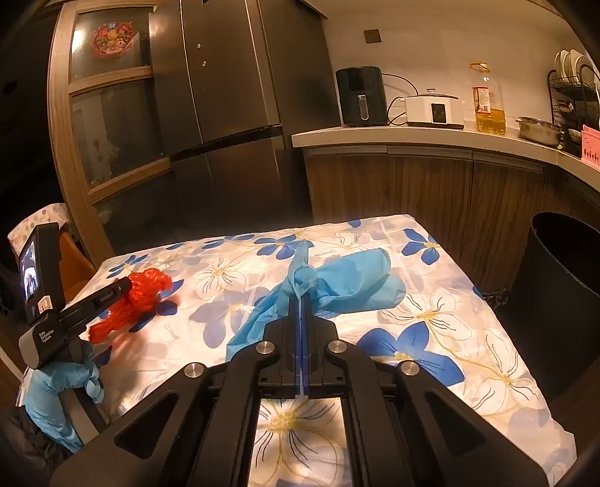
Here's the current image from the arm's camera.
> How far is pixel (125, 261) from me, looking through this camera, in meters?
approx. 0.424 meters
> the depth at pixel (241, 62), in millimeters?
approx. 593 millimeters
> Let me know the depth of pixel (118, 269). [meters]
approx. 0.392 meters
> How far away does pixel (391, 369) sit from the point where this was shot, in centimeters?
approx. 7.2 centimeters
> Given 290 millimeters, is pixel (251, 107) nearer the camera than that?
no
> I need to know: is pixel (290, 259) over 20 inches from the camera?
no
